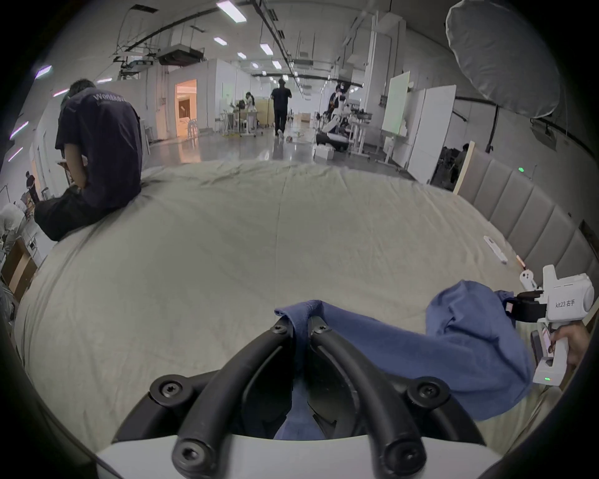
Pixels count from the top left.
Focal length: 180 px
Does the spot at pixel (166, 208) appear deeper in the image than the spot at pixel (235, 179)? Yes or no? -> No
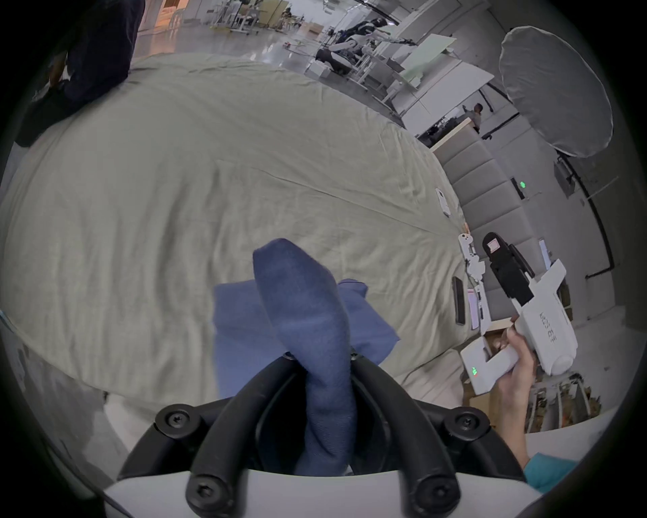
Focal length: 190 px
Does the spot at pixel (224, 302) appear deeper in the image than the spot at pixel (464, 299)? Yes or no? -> No
